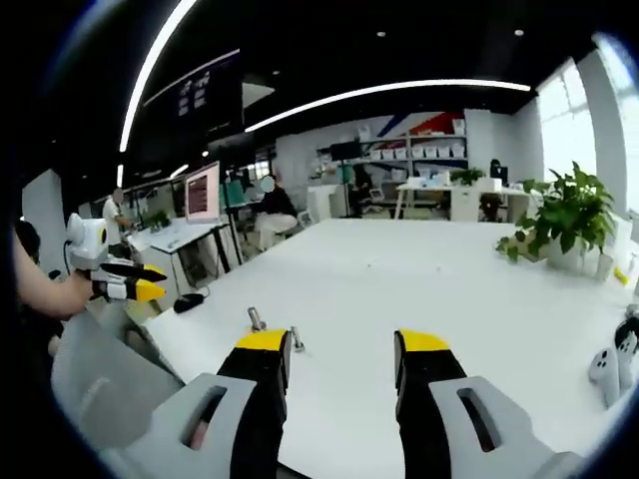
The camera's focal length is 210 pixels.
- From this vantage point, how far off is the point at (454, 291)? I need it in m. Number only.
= 0.453
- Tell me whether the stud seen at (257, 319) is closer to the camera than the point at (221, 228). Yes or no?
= yes
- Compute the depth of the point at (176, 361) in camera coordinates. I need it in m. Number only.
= 0.296
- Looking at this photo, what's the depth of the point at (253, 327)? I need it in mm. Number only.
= 398
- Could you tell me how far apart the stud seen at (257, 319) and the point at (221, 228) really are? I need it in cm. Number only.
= 48.2
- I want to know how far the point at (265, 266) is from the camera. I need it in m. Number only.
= 0.748
